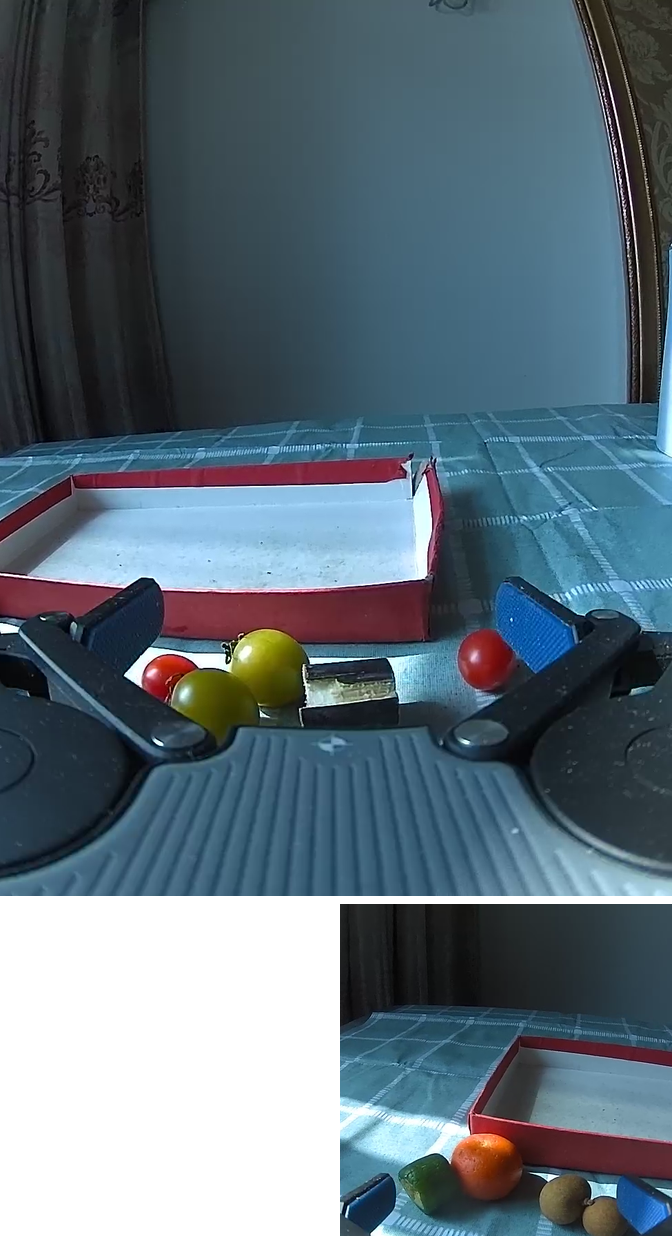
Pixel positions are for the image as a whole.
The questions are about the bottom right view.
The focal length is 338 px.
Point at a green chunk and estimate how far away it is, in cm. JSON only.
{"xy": [428, 1187], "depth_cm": 17.9}
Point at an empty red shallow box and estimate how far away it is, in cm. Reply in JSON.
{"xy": [651, 1158], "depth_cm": 20.5}
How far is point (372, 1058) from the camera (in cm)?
40.7
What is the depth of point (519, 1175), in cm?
20.2
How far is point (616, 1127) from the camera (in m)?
0.275
